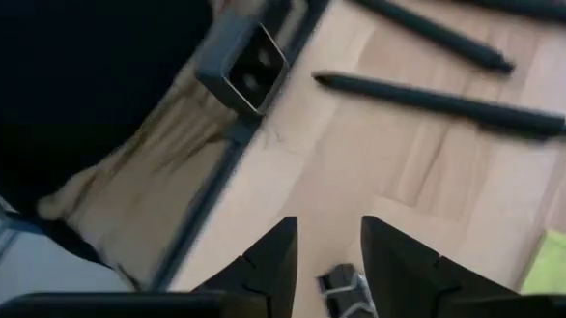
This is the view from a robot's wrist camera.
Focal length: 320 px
how much to move the arm left or right and up or down so it lines up with the black binder clip
Measure in millimetres. Roughly is fine.

12 millimetres to the right, 50 millimetres down

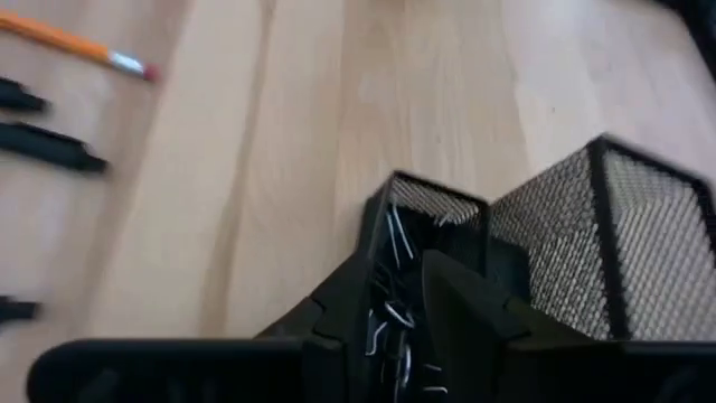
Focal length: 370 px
how much to move the arm left or right and up or down so it lines up with the orange pencil
Measure in millimetres. Roughly is fine.

152 millimetres to the left, 66 millimetres up

